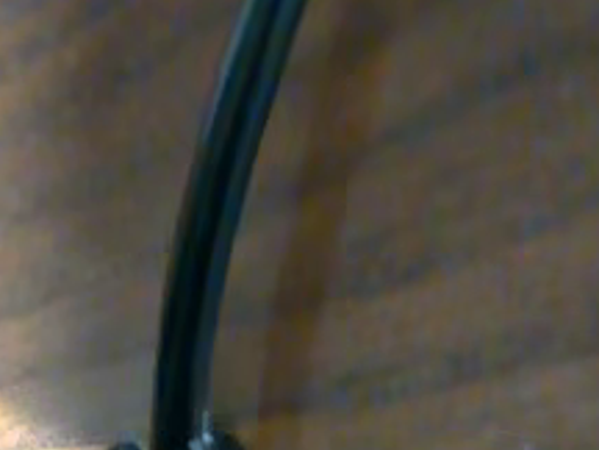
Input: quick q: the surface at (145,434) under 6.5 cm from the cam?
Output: Nope.
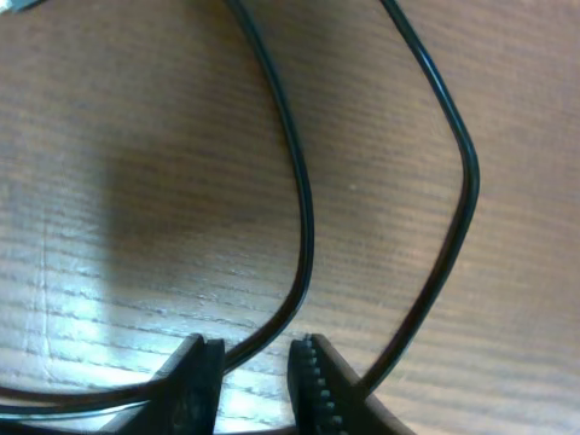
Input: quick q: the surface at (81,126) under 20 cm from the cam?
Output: Yep.
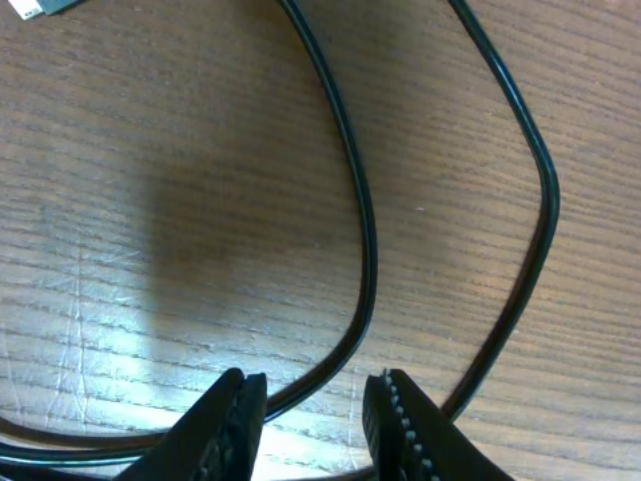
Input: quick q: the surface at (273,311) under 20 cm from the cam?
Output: Yep.
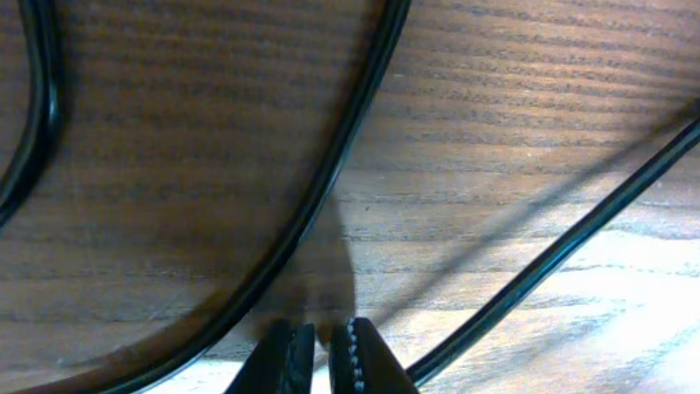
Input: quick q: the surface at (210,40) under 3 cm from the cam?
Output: Nope.
